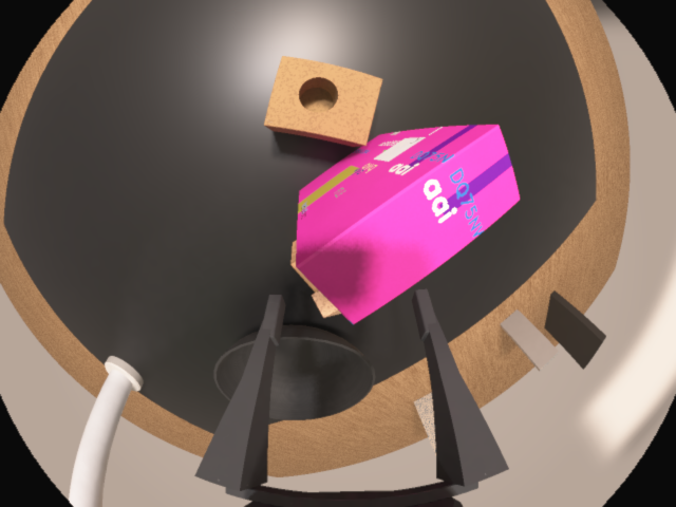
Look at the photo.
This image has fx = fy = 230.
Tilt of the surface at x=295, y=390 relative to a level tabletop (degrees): 45
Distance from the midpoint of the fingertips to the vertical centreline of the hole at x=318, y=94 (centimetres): 11.9
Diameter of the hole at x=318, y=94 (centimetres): 2.6
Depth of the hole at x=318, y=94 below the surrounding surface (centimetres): 2.7
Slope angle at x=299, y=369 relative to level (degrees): 3
